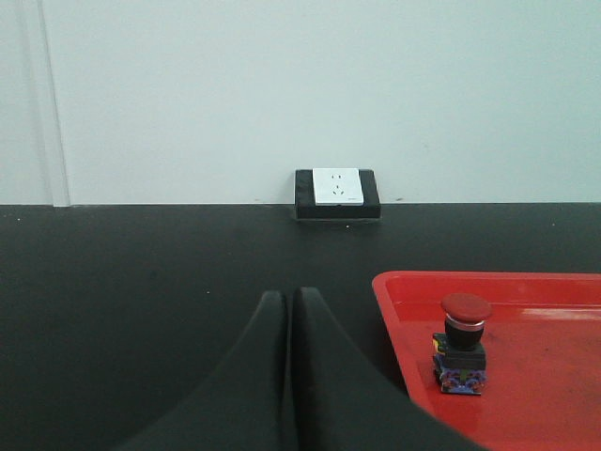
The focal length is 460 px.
Of the two, point (17, 247) and point (67, 360), the one nearest the camera is point (67, 360).
By my estimate, point (238, 123) is 84.3 centimeters from the camera.
The distance separating point (17, 247) and point (506, 132) is roughly 84.2 centimeters.
The camera is separated from point (45, 427) by 35.2 centimeters.
The distance from the camera to point (130, 183) comes out to 87.0 centimeters.
The range from the camera to point (386, 372) is 41.5 centimeters.
